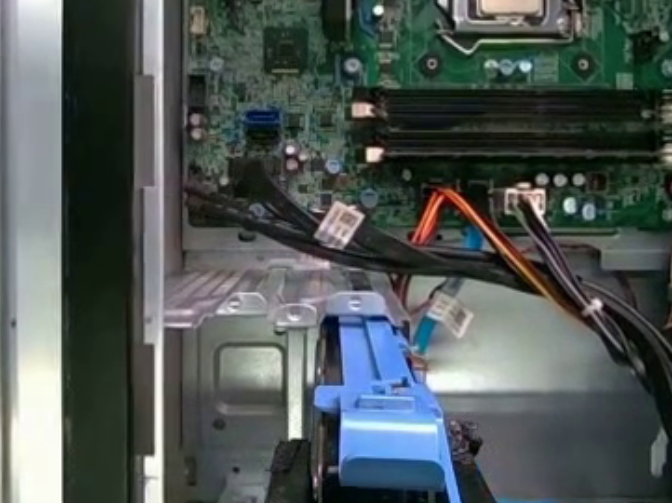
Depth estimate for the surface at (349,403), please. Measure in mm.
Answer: 149
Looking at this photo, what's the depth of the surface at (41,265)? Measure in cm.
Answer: 38
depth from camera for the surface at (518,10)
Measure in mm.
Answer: 347
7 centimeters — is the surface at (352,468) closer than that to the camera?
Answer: no
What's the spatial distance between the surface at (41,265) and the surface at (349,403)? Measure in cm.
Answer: 28
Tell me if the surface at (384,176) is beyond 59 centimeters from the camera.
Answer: no
